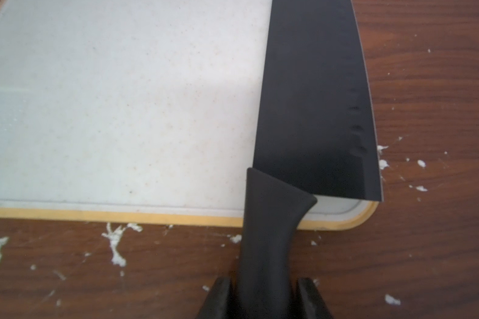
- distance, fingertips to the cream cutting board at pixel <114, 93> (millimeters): 136
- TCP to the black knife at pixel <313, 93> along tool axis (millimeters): 68
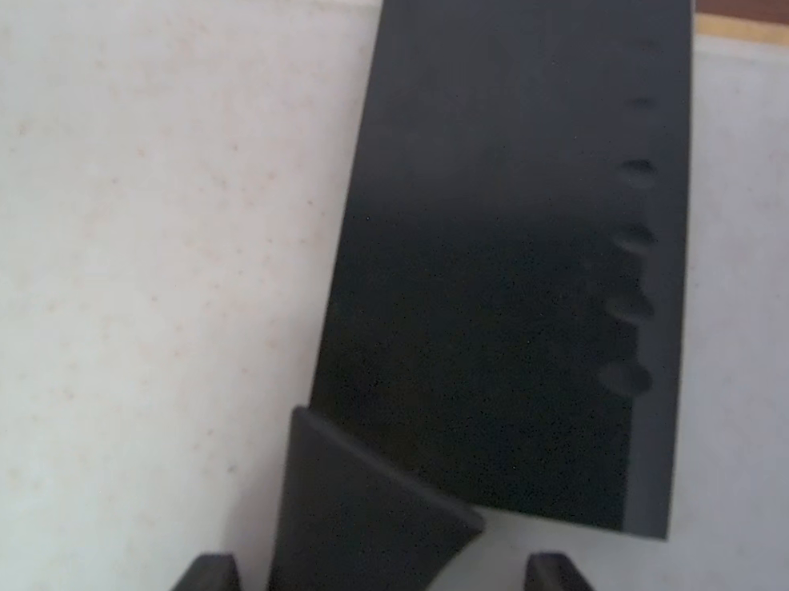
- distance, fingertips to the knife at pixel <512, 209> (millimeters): 66
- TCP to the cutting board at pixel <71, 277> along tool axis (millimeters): 28
